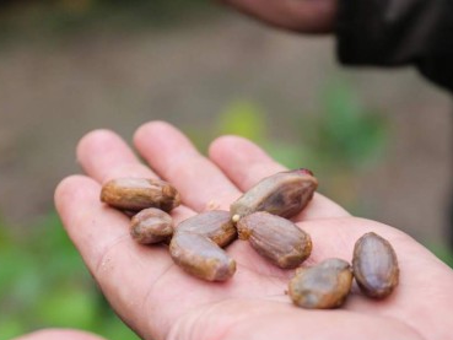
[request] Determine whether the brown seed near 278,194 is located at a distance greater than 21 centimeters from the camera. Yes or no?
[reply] yes
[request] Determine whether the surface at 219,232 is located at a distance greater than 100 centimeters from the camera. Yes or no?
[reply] no
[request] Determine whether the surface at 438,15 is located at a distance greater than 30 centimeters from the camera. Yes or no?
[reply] yes
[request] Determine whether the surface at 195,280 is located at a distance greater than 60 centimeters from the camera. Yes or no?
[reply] no
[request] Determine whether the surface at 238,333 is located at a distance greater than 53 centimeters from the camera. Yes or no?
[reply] no
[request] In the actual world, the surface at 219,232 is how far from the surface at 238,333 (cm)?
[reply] Just about 9 centimeters.
